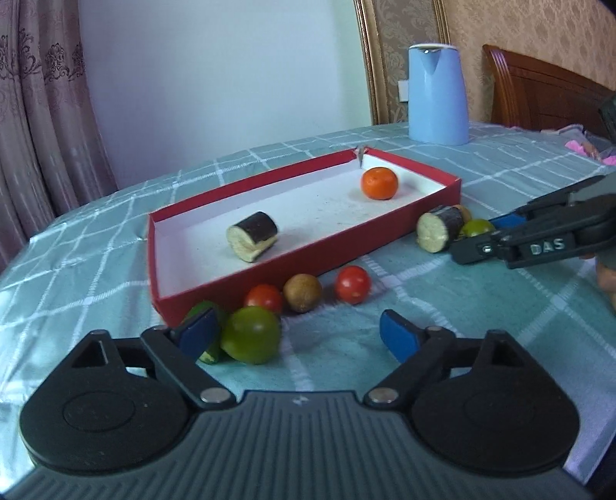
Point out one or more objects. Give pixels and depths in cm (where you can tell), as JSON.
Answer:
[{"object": "blue kettle", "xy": [438, 95], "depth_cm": 50.6}, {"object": "red tray", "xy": [293, 262], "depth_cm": 20.5}, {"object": "brown fruit", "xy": [302, 292], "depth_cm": 18.7}, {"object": "green tomato", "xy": [251, 339], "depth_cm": 14.6}, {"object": "wooden headboard", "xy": [539, 96]}]

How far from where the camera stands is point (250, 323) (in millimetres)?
149

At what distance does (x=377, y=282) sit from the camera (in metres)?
0.210

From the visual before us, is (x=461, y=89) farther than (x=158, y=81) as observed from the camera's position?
No

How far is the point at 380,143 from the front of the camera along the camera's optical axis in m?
0.582

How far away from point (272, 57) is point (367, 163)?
89.1 cm

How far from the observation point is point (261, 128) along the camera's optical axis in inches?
45.12

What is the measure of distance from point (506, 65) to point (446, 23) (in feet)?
1.166

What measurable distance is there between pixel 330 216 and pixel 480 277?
6.76 inches

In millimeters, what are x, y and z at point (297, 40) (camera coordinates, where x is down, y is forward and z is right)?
(-833, 964, -11)

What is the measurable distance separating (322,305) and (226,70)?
115.6 centimetres

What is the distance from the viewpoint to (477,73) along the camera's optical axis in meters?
0.979

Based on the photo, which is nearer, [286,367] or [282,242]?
[286,367]

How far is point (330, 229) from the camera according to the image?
288mm

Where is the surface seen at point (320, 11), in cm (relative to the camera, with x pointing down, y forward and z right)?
(-96.0, 89.4, 8.4)

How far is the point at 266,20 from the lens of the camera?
907mm

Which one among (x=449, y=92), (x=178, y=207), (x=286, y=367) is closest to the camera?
(x=286, y=367)

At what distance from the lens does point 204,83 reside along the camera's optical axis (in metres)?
1.022
